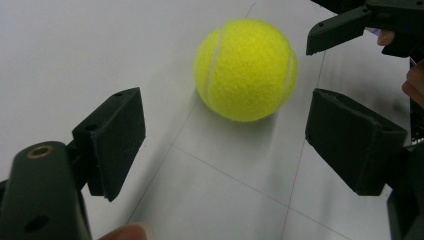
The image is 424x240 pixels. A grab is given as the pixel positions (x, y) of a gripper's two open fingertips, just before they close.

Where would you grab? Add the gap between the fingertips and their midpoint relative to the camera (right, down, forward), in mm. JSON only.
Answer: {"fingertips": [[181, 54], [296, 93]], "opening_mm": 83, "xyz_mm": [20, -31, 146]}

